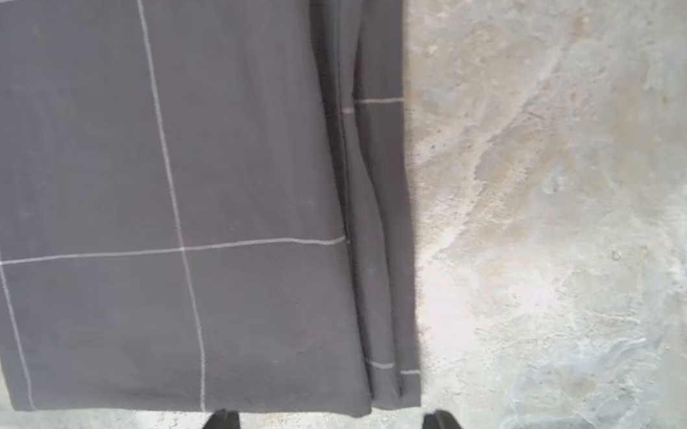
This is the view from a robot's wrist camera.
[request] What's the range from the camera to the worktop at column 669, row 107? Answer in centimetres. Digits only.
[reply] 14.8
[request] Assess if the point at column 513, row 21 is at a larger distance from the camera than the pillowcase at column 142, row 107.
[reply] no
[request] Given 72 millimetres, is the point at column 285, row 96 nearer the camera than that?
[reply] no
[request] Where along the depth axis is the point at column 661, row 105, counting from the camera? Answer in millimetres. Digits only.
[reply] 149
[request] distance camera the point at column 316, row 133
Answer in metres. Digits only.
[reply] 0.168
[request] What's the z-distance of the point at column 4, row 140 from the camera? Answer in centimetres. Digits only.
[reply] 19.2
